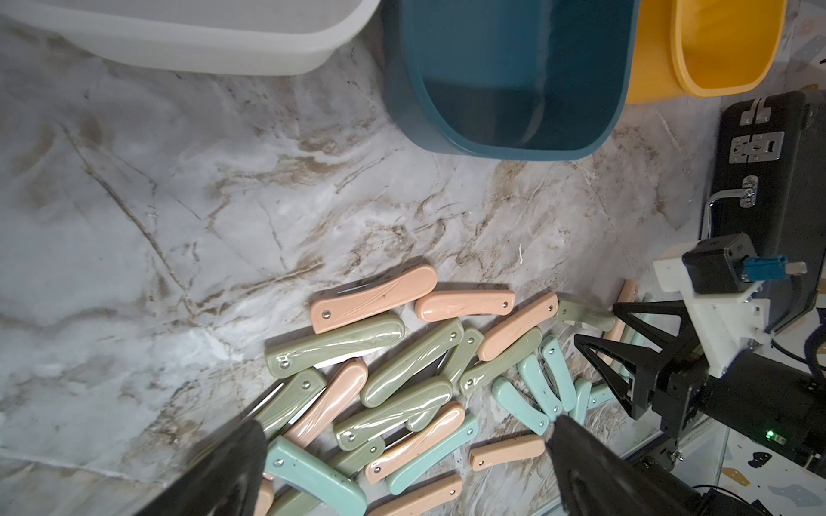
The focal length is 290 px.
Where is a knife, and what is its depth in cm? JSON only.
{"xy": [334, 312], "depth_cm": 20.1}
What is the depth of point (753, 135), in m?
0.34
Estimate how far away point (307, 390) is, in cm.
20.3
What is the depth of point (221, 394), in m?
0.19
